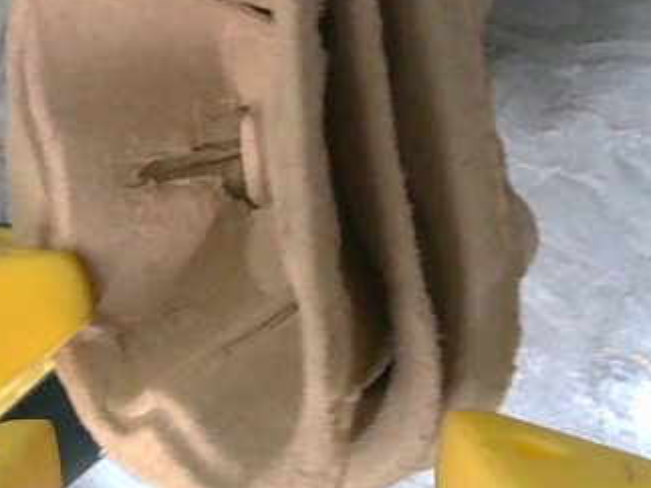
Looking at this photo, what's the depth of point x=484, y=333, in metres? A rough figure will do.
Roughly 0.11 metres
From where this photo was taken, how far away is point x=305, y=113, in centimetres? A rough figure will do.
Roughly 10 centimetres
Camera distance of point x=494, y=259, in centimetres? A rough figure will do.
Roughly 11 centimetres
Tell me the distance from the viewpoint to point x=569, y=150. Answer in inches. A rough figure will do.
Roughly 7 inches
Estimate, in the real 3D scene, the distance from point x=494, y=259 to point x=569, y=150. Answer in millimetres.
Roughly 71 millimetres
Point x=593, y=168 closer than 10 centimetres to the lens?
No
